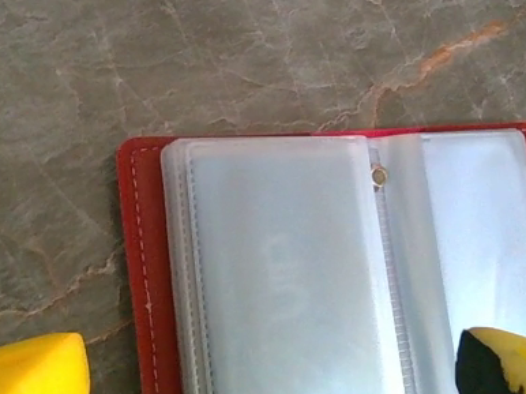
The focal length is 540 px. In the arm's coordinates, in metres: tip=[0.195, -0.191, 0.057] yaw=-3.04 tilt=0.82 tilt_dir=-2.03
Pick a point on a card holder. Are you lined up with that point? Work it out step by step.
Card holder: at (282, 295)
Spot straight below the gripper: (199, 339)
Offset right in the picture ≈ 0.023 m
Offset up in the picture ≈ 0.010 m
Picture right, in the arm's axes = (cos(yaw), sin(yaw)) = (cos(-3.04), sin(-3.04)) = (-0.995, -0.101)
Picture up, in the arm's axes = (-sin(yaw), cos(yaw)) = (0.101, -0.995)
Move = offset right × picture right + offset up × picture up = 0.023 × (-0.995, -0.101) + 0.010 × (0.101, -0.995) = (-0.022, -0.012) m
Target = tip + move = (0.195, -0.191) + (-0.022, -0.012) = (0.173, -0.203) m
Length of the move = √((-0.022)² + (-0.012)²) = 0.025 m
Lined up (within 0.02 m)? 0.025 ≥ 0.02, so no
